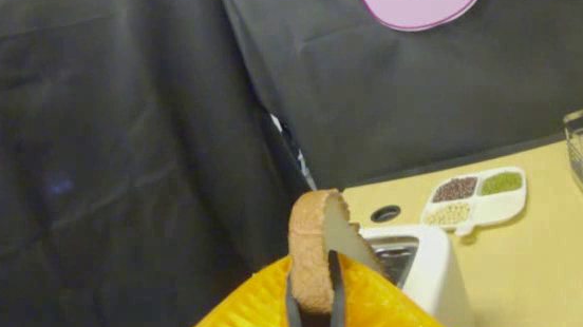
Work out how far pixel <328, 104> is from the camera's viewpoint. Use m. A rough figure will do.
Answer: 0.82 m.
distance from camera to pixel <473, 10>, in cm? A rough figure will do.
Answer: 58 cm.
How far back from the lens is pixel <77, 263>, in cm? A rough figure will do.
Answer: 48 cm.
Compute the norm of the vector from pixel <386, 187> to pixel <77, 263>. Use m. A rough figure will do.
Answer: 0.63 m.
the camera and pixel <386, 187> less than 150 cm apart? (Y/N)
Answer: Y.
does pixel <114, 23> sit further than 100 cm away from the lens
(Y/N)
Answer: N.
